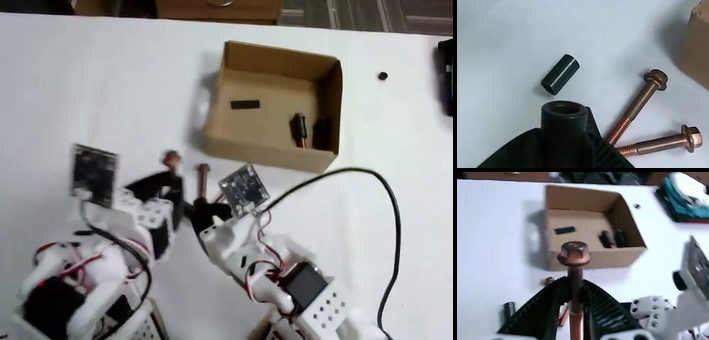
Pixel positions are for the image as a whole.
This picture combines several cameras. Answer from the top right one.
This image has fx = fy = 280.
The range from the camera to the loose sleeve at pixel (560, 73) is 240 millimetres.
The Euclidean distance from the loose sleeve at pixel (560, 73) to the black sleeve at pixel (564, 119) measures 125 millimetres.
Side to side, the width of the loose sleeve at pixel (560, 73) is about 17 millimetres.
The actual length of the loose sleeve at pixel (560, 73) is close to 38 millimetres.
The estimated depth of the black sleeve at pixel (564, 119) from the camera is 119 millimetres.
